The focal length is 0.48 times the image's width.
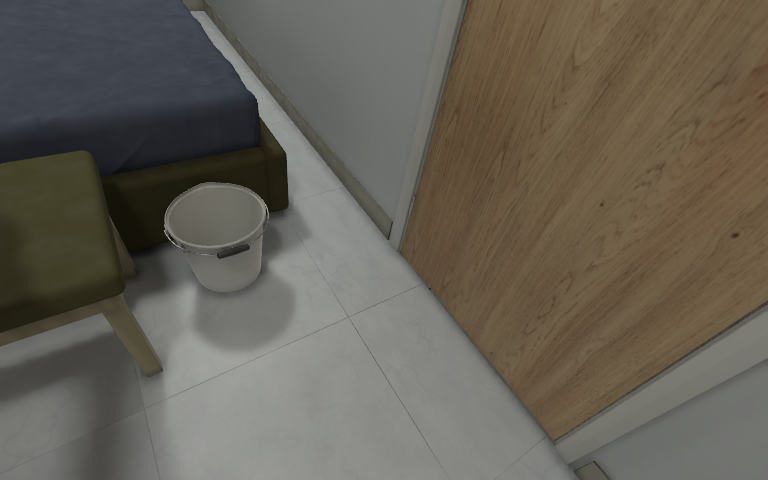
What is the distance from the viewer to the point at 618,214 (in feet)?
2.38

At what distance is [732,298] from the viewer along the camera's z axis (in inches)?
24.15

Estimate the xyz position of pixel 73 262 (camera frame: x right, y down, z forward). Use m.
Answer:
(-0.599, 0.043, 0.736)

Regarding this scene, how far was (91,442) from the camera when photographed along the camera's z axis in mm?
919

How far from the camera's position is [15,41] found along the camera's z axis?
124.0 centimetres

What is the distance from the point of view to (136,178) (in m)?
1.15

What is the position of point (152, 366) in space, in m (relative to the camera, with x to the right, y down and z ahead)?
(-0.615, 0.336, 1.014)

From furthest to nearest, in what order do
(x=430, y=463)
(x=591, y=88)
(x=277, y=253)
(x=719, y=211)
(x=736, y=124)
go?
(x=277, y=253) > (x=430, y=463) > (x=591, y=88) > (x=719, y=211) > (x=736, y=124)

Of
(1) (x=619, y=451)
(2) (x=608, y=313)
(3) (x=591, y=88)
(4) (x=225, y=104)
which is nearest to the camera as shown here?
(3) (x=591, y=88)

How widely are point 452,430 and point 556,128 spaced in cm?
82.4

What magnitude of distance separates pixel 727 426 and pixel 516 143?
66.1 centimetres

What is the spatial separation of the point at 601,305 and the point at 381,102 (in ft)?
2.94

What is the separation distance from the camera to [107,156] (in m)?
1.11

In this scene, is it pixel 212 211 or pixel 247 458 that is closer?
pixel 247 458

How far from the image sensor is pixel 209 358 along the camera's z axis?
3.605 feet

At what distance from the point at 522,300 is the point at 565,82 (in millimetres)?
539

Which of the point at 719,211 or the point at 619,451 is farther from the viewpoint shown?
the point at 619,451

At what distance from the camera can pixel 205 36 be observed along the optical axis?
149.5 centimetres

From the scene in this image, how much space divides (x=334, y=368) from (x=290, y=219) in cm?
65.0

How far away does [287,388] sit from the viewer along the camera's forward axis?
1.07 metres

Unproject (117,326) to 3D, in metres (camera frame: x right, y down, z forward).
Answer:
(-0.596, 0.193, 0.853)

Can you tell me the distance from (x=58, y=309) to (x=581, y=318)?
3.514 feet

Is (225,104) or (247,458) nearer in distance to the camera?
(247,458)
